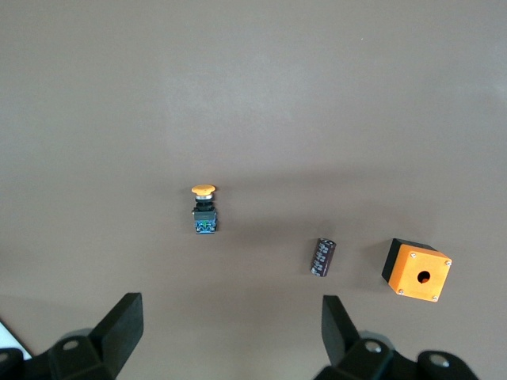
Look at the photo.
**To push the orange box at pixel (417, 270) off the nearer of the photo's left and right edges, which side of it do I poke, right or left?**
Left

**For someone standing across from the camera and looking straight back at it, is the small dark cylinder at pixel (324, 257) to the left or right of the orange-yellow-capped button at pixel (203, 209)?**
Left

**Pushed sideways the long way to the frame's border, which border does the orange box at pixel (417, 270) hit, left or right?**
Left

**Interpolating halfway from the orange-yellow-capped button at pixel (203, 209) toward the small dark cylinder at pixel (324, 257), is the new point to the left or right of where you started?**
Right

